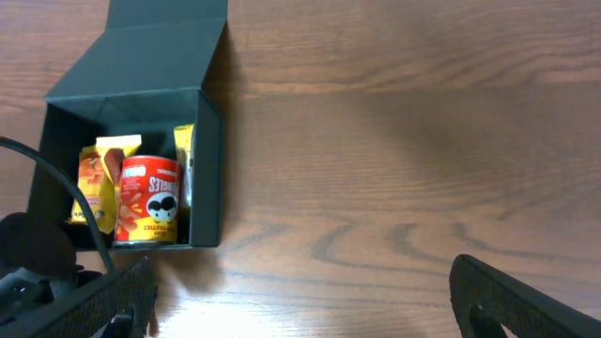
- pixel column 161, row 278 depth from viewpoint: 15.0 in
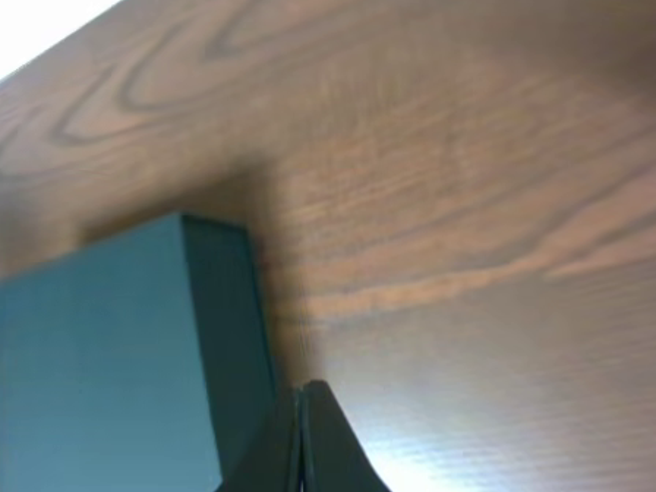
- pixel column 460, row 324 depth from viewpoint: 11.7 in
